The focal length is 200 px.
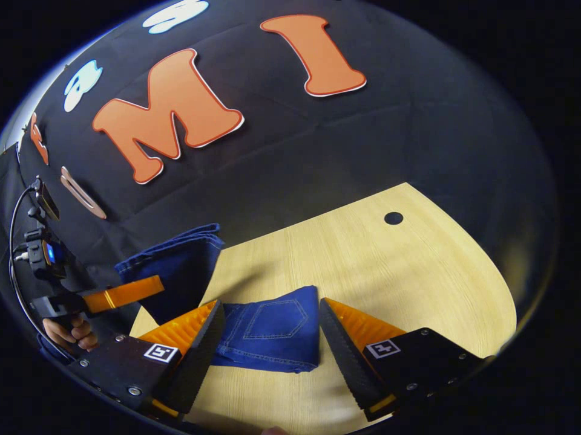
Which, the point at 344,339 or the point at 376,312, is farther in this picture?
the point at 376,312

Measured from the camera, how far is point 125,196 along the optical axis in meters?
0.410

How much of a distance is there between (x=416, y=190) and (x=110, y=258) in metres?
1.222

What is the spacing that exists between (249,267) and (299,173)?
12.36 inches

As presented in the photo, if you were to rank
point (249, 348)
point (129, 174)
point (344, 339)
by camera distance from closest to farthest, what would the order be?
point (344, 339), point (249, 348), point (129, 174)

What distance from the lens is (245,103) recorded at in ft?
1.062

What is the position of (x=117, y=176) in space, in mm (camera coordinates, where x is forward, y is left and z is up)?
(364, 471, 136)

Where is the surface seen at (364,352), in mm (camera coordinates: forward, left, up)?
(69, -40, -75)

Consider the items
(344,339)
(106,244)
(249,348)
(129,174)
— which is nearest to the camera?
(344,339)

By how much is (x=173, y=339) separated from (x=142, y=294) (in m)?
0.183

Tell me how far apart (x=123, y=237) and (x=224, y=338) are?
0.578 m

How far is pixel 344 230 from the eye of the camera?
492 millimetres

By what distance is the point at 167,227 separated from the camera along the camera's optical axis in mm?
518

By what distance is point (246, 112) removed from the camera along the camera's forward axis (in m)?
0.336

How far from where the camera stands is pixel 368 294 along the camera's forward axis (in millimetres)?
314

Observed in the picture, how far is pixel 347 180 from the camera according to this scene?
502 millimetres

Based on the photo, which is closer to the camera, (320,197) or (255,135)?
(255,135)

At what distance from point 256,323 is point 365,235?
13.07 inches

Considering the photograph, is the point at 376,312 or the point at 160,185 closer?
the point at 376,312

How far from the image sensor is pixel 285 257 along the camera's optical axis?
491 mm

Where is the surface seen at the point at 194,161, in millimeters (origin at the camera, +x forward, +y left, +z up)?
(390, 218, 152)

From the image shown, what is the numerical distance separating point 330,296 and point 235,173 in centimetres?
37.2

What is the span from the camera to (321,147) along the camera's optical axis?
42.0cm
